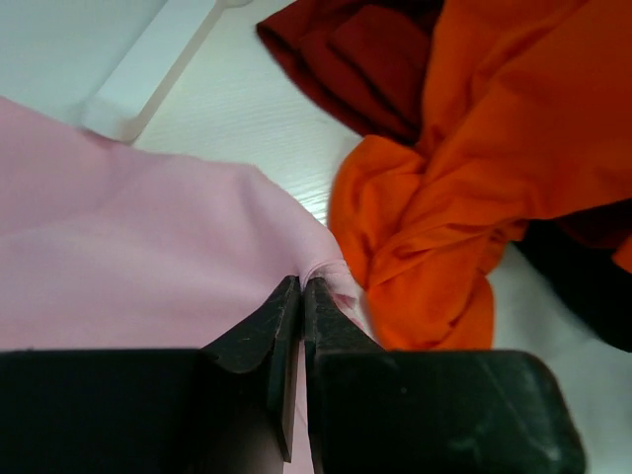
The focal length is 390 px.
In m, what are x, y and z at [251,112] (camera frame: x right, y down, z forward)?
(-0.052, -0.101, 0.298)

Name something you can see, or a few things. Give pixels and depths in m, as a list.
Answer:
- orange shirt (494, 148): 0.281 m

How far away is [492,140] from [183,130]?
0.733 ft

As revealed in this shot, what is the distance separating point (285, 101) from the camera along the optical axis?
1.020 feet

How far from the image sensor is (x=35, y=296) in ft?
0.72

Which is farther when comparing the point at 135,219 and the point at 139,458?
the point at 135,219

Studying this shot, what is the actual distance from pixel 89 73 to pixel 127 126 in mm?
59

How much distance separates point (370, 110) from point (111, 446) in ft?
1.04

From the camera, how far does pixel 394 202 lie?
0.28 metres

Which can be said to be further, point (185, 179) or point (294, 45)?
point (294, 45)

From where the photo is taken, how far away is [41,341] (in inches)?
8.60

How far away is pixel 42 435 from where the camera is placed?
3.0cm

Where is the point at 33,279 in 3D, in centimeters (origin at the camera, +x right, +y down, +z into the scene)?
(-16.6, 2.2, 22.3)

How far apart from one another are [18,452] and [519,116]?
315 mm

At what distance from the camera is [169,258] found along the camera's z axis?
24.1cm

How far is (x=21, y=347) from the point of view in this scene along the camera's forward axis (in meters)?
0.21

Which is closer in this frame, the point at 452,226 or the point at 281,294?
the point at 281,294

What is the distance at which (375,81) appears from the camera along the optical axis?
0.31 m
